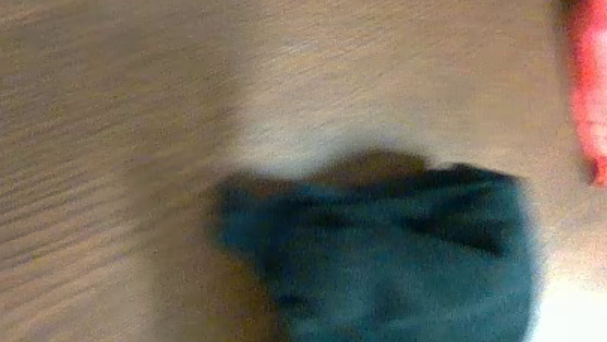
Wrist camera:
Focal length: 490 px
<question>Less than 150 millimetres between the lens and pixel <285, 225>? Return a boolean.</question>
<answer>false</answer>
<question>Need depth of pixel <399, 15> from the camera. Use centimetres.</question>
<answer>approximately 29.1 centimetres</answer>
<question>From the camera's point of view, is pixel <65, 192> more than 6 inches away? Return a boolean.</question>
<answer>true</answer>
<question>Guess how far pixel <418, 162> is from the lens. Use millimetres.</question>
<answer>approximately 294 millimetres</answer>
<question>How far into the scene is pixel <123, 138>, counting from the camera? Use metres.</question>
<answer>approximately 0.204 metres</answer>
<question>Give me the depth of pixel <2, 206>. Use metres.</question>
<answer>approximately 0.179 metres</answer>
